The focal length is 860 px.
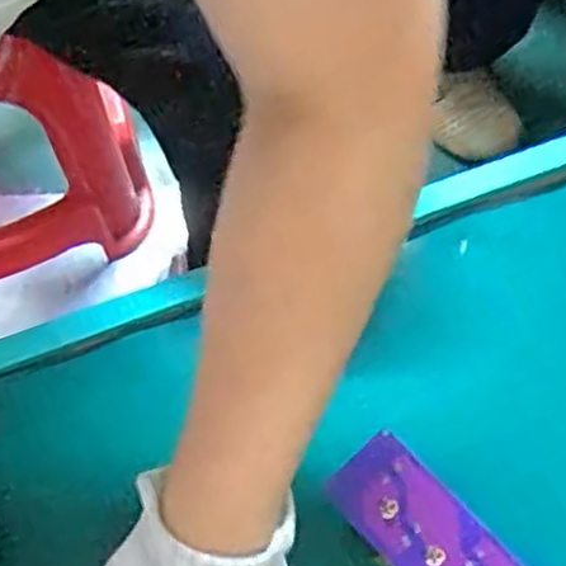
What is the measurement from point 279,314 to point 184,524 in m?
0.111

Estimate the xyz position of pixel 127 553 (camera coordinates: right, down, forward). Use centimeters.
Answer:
(-7.8, 13.6, 42.1)

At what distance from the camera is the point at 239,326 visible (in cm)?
40.2

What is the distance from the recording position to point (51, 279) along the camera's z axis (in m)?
1.033

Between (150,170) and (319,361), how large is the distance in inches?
31.10

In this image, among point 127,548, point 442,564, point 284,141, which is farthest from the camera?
point 442,564

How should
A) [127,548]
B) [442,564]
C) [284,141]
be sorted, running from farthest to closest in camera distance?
[442,564] → [127,548] → [284,141]

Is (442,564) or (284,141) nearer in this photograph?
(284,141)

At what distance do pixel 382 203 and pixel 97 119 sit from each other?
569 mm

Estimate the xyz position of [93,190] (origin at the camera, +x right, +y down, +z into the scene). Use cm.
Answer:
(-20.9, -10.1, 93.6)

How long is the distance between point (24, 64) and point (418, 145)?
0.470 metres

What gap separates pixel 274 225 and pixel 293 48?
83 millimetres

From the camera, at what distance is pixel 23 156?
44.52 inches

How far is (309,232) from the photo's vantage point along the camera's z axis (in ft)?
1.202

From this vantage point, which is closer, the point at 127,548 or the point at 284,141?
the point at 284,141

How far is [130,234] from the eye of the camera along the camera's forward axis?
1.075 m

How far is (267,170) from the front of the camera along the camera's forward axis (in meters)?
0.372

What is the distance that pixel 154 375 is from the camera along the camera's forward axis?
0.557 meters

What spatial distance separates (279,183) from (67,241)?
0.658m

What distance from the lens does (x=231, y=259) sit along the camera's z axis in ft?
1.304

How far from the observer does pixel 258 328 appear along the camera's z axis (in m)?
0.397

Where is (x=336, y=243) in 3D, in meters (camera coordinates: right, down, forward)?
(0.022, -0.016, 0.359)
